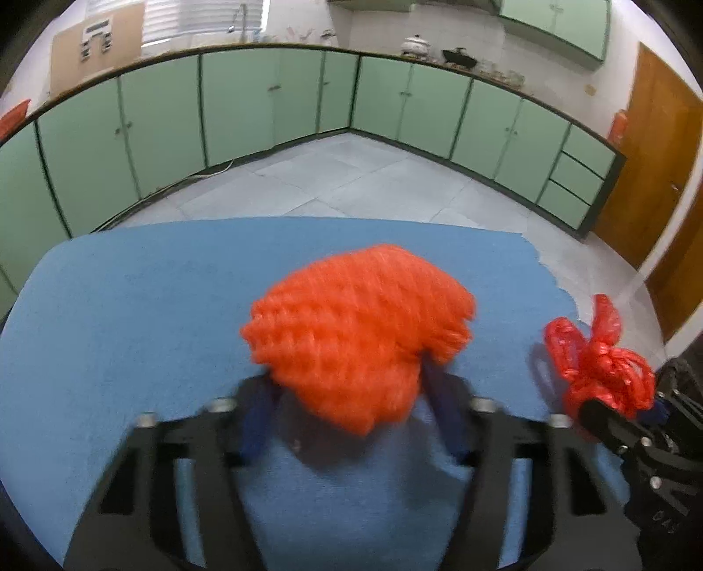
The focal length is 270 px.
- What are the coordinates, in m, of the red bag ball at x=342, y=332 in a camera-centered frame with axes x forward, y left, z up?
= (0.089, 0.004, -0.015)
